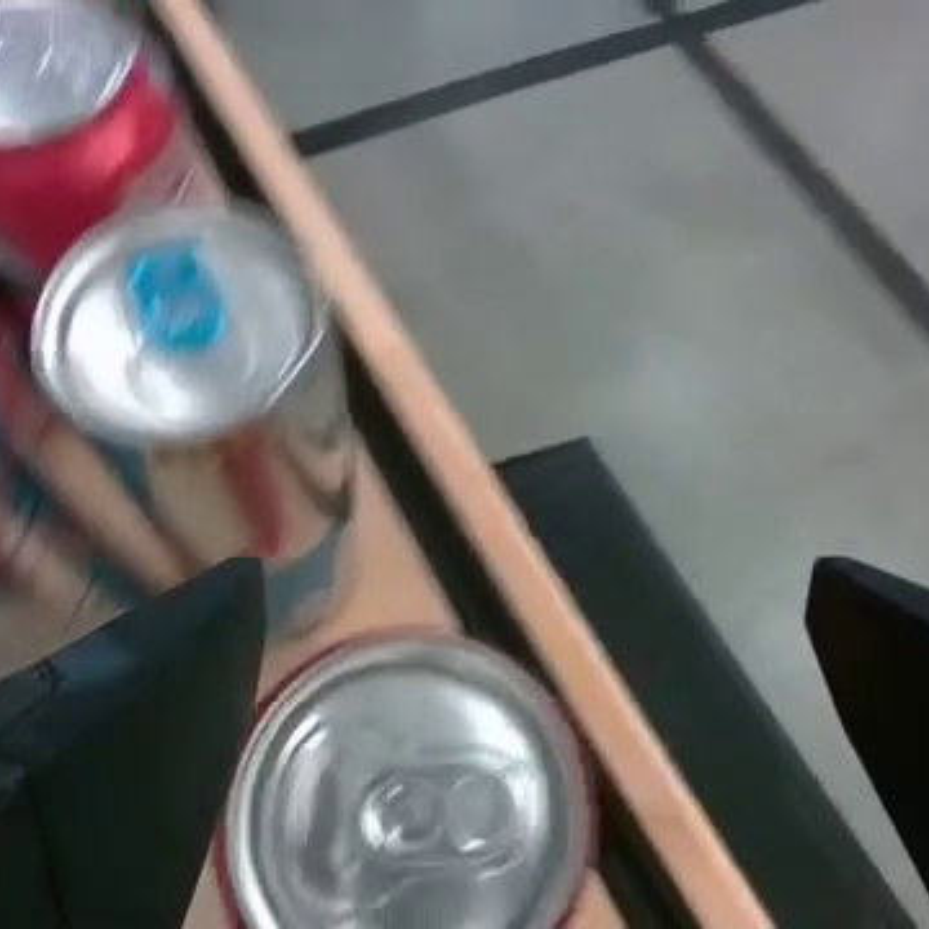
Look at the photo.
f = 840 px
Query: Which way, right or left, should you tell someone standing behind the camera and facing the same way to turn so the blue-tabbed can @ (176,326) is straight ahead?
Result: left
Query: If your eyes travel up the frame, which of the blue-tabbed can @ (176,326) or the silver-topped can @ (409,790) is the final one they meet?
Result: the blue-tabbed can
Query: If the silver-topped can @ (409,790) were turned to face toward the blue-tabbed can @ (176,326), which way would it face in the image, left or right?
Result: left
